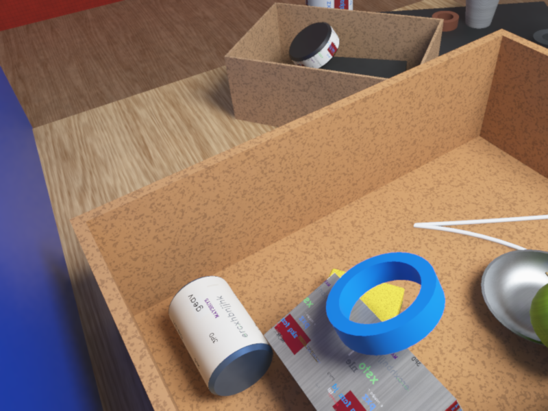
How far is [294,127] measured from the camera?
587mm

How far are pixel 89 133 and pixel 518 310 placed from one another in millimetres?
729

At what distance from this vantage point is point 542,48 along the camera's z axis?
2.149 feet

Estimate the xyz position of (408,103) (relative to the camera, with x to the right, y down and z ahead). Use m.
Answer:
(0.173, -0.131, 0.668)

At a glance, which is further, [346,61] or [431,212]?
[346,61]

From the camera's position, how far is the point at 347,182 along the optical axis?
697 mm

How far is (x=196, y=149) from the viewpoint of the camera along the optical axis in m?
0.854

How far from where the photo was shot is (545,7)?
1.084 meters

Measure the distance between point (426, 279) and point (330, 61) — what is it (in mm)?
558

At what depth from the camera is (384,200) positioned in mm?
726

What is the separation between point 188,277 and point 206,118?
1.210 feet

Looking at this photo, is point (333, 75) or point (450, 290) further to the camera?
point (333, 75)

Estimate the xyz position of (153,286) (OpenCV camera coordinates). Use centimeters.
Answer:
(-14.3, 9.6, 61.5)

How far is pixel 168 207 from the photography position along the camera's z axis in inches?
21.87

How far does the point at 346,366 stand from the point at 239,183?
235mm

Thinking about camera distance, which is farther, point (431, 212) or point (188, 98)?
point (188, 98)

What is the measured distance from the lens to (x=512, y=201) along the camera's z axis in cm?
70.1
